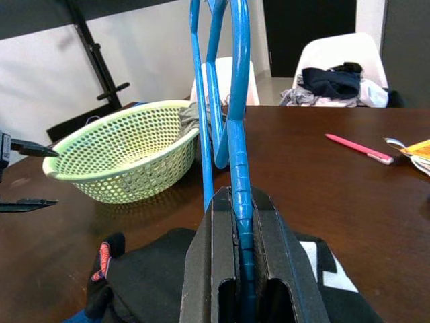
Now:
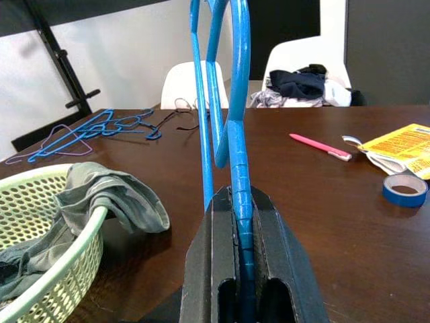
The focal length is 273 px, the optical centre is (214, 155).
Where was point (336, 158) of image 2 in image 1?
[376, 161]
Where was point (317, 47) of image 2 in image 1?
[352, 44]
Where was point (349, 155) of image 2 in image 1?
[390, 159]
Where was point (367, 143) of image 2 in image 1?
[412, 147]
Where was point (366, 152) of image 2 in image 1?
[410, 156]
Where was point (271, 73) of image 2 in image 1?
[303, 70]
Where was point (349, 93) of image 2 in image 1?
[385, 93]
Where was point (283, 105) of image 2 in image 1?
[315, 104]
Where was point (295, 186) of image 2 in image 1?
[332, 188]
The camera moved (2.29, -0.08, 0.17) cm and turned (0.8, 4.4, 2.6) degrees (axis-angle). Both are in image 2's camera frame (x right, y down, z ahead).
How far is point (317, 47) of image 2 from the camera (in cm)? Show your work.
Match in image 1: (352, 44)
Lens distortion: small
With the camera's turn undone = (352, 44) rotated by (-0.8, -4.4, -2.6) degrees = (321, 47)
Parallax in x = 321 - 317 = 4 px, too small to triangulate
Depth ≈ 105.8 cm
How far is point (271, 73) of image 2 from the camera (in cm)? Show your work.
Match in image 1: (303, 70)
Lens distortion: small
With the camera's turn undone = (303, 70) rotated by (-0.8, -4.4, -2.6) degrees = (276, 73)
Parallax in x = 276 - 271 = 5 px, too small to triangulate
Depth ≈ 97.8 cm
